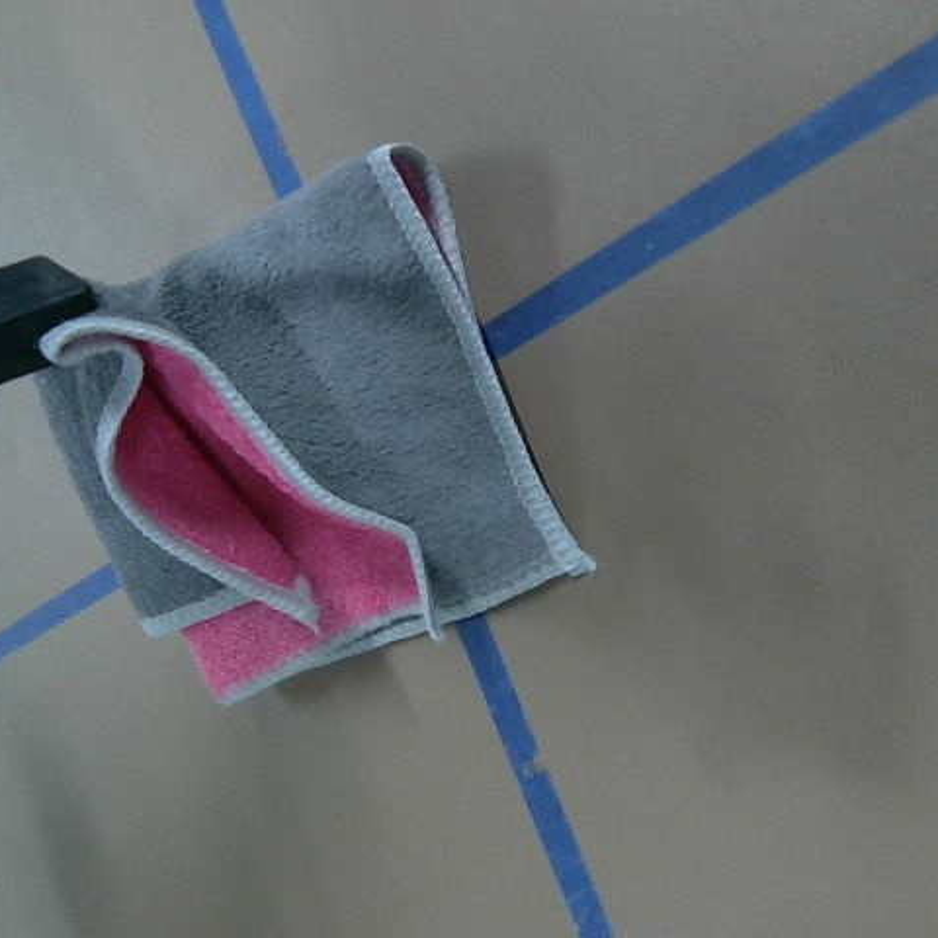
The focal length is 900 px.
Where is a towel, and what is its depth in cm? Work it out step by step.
Position in the image: (303, 473)
Opposite edges: (220, 239), (384, 643)
Size in pixels = √((384 - 220)² + (643 - 239)²) = 436 px
Actual size ≈ 12.1 cm
Distance from the camera = focal length × actual size / size in pixels = 900 × 12.1 / 436 = 25.0 cm
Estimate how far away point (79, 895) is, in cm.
35.1
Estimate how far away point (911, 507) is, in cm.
18.4
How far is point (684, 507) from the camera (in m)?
0.21
